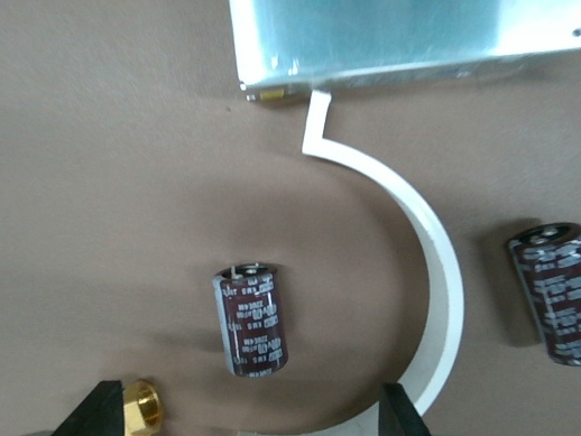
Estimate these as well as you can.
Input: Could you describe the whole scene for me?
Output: A curved white piece lies on a plain brownish surface, with a dark cylinder with pale printing inside its curve and a similar one at the right edge. A shiny, silvery metal object with a flat face sits at the top. At the bottom there is a brass-coloured part on the left, along with two dark shapes that look like the gripper's fingertips.
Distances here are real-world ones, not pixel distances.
Input: Report the point-to-point distance between pixel (107,1) and pixel (234,205). A rough figure will do.
Output: 11 cm
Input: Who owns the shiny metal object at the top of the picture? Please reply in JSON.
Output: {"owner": null, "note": "The photo can't show who owns it, so I can't tell."}
Input: Let me know the depth of pixel (301,234). A rough figure will do.
Output: 21 cm
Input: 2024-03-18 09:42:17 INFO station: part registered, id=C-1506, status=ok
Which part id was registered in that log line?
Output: The registered part id is C-1506.
Input: how far between the capacitor near (251,318) and pixel (301,234)
A rough figure will do.
Output: 5 cm
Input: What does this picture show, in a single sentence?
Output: It shows two dark printed cylinders, a curved white piece, a shiny metal object and a brass-coloured part on a brownish surface, with dark gripper tips at the bottom edge.
